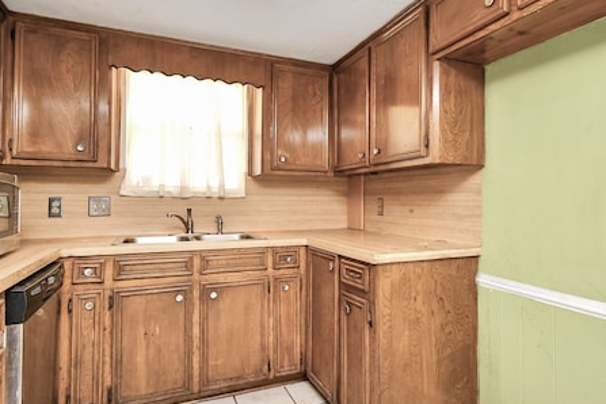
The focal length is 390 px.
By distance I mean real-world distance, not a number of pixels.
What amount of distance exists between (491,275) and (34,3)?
8.91 ft

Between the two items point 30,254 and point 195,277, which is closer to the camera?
point 30,254

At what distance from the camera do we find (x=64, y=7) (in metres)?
2.16

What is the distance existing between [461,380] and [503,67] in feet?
5.09

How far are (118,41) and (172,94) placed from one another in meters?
0.43

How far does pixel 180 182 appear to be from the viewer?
109 inches

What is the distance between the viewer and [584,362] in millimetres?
1455

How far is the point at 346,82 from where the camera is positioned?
8.97 ft

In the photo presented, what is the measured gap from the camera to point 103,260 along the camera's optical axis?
2.15m

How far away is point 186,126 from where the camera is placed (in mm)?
2758

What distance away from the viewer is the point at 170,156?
274 cm

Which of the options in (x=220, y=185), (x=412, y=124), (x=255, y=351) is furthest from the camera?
(x=220, y=185)

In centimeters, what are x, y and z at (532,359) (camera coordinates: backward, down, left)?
(-168, 69, -101)

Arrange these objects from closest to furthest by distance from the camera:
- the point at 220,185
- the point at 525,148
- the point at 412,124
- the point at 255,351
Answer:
the point at 525,148, the point at 412,124, the point at 255,351, the point at 220,185

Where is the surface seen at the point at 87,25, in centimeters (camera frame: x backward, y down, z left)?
(-237, -104, 125)

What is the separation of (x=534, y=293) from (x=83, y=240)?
8.08 ft

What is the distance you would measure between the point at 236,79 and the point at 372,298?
68.9 inches

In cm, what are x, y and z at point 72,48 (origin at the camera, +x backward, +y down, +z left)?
(-235, -89, 132)

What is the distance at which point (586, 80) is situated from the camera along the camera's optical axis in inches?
56.9

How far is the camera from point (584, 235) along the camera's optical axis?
146 centimetres

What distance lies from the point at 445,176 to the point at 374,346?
103 centimetres

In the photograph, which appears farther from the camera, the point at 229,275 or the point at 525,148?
the point at 229,275

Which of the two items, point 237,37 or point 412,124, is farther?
point 237,37
